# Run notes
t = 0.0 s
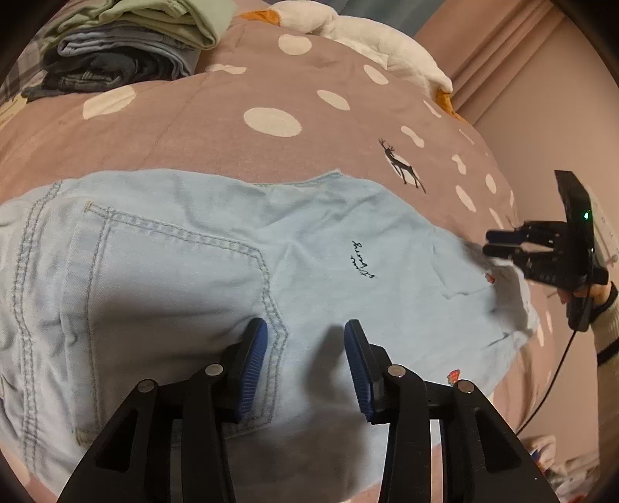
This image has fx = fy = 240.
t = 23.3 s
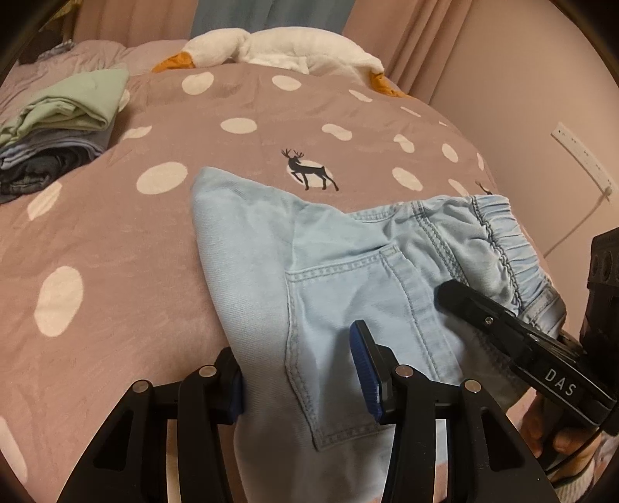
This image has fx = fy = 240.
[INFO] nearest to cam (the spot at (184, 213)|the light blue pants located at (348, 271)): the light blue pants located at (348, 271)
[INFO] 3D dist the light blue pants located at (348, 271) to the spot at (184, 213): 17.6 cm
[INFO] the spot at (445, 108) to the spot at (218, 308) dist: 168.4 cm
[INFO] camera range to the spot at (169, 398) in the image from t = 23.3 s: 6.1 cm
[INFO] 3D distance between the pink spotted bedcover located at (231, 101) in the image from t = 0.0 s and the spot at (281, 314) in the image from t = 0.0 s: 24.7 cm
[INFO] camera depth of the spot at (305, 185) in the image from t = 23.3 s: 29.7 cm
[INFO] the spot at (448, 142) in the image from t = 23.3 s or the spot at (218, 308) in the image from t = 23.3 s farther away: the spot at (448, 142) in the image from t = 23.3 s
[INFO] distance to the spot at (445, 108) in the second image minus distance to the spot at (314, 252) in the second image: 94.5 cm
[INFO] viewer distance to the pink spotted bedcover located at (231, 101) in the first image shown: 21.7 cm
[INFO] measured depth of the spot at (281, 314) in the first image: 12.1 cm
